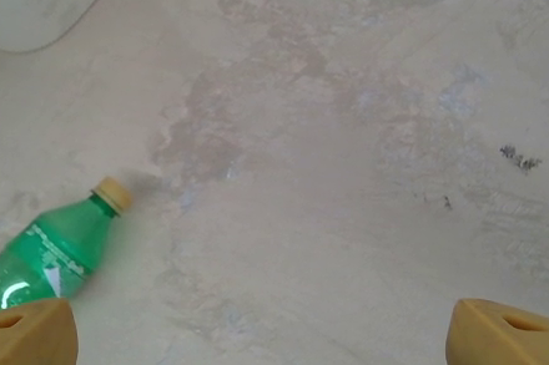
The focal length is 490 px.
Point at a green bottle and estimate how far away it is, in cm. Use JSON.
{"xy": [49, 260], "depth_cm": 35.2}
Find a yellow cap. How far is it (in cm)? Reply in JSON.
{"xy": [109, 188], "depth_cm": 39.4}
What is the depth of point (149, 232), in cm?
41.3
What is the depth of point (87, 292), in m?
0.393
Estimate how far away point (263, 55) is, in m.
0.497
